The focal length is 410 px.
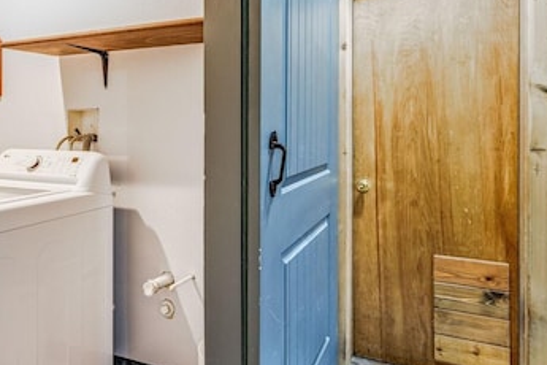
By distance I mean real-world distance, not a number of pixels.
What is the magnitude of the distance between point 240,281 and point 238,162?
303 millimetres

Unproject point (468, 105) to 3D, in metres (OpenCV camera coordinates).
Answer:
(0.87, -0.35, 1.80)

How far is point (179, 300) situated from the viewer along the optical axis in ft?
6.12

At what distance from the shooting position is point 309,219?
148 cm

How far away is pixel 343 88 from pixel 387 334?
3.94 ft

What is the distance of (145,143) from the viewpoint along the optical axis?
184 centimetres

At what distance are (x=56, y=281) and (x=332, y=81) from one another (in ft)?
4.42

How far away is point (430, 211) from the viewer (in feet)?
6.35

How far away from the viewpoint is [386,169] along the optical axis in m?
1.98

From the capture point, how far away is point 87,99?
6.27 feet

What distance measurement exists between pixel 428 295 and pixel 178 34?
1607 millimetres

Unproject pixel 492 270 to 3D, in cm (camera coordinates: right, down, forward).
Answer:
(95, 37, 187)

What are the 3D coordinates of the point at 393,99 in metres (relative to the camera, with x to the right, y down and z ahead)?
(0.57, -0.40, 1.90)

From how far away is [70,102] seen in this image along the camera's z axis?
1.94 metres

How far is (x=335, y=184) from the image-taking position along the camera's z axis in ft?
6.22

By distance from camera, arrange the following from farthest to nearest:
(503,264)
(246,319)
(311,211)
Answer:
(503,264)
(311,211)
(246,319)

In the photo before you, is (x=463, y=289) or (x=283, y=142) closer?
(x=283, y=142)

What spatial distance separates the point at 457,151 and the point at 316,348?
1.03m

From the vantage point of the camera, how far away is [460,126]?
1830mm

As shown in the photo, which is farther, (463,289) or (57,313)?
(463,289)

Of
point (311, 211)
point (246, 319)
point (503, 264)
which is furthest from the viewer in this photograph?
point (503, 264)

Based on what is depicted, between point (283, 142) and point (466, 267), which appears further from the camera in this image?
point (466, 267)

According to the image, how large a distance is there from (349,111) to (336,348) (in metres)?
1.11
